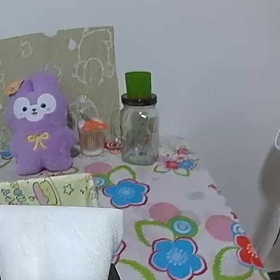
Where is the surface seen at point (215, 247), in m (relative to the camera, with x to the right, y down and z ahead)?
(0.116, 0.146, 0.386)

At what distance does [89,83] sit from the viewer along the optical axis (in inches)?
25.98

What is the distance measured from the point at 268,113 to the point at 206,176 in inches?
13.81

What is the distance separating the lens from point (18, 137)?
551mm

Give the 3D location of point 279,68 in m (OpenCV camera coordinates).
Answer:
(0.406, -0.215, 0.728)

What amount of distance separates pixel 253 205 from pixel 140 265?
66.6 cm

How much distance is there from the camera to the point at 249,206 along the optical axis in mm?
889

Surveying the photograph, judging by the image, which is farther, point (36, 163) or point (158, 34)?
point (158, 34)

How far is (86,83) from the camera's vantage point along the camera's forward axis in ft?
2.160

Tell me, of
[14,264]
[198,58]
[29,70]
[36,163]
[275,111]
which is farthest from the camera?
[275,111]

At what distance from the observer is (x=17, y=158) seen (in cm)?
55.4

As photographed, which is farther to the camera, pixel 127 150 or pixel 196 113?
pixel 196 113

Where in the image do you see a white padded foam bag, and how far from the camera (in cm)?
(48, 253), 9.7 cm

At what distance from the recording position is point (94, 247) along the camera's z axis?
0.102m

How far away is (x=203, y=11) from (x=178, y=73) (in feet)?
0.569

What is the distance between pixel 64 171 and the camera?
1.896ft

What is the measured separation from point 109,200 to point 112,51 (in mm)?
349

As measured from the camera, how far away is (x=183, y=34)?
65.6 cm
